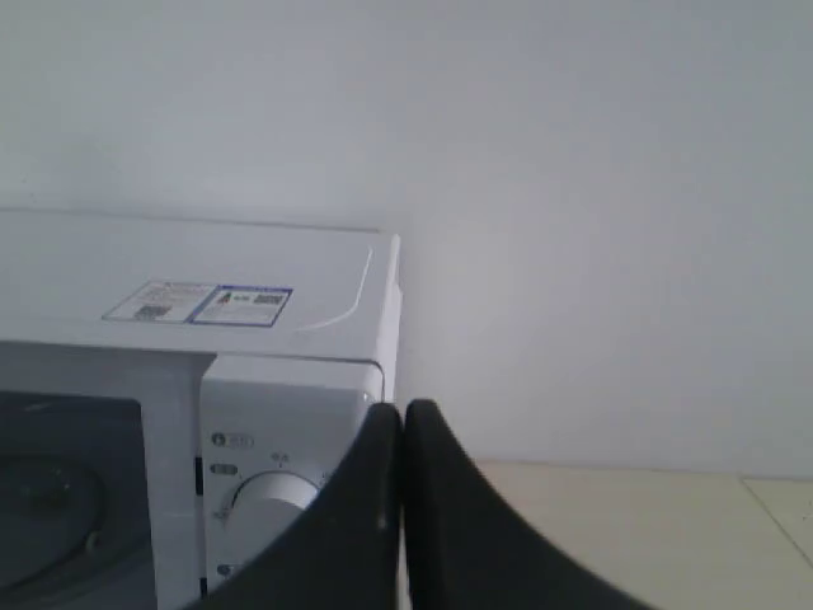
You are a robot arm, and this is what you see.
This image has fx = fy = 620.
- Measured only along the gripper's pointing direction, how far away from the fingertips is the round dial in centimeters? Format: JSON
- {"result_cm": 12.9}
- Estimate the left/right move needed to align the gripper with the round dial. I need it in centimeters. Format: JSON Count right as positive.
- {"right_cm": -5.6}
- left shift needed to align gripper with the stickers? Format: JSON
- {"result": true}
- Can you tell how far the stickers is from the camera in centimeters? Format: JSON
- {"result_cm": 36.1}
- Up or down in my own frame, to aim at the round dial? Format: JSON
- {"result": "down"}
